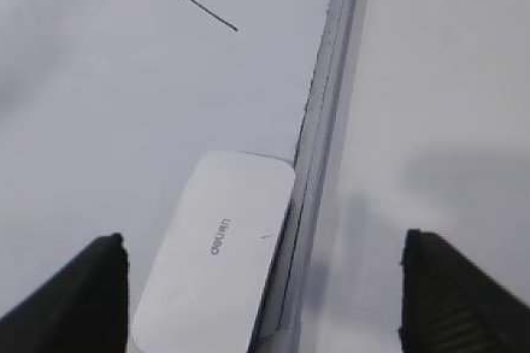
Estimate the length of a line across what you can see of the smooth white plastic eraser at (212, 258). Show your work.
Physical size ≈ 6.5 cm
Endpoints: (161, 245), (269, 274)
Size in pixels = √((269 - 161)² + (274 - 245)²) = 112 px
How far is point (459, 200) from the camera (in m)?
0.379
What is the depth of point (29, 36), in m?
0.480
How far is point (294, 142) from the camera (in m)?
0.408
